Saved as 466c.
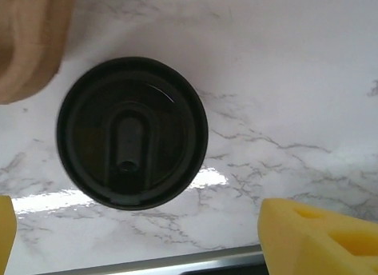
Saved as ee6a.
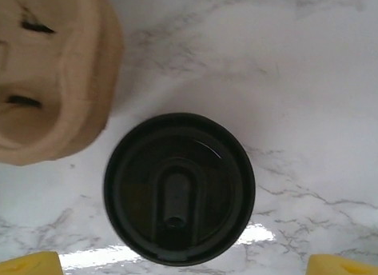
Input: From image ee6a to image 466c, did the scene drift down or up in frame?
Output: Up.
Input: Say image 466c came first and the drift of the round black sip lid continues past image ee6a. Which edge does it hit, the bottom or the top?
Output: The bottom.
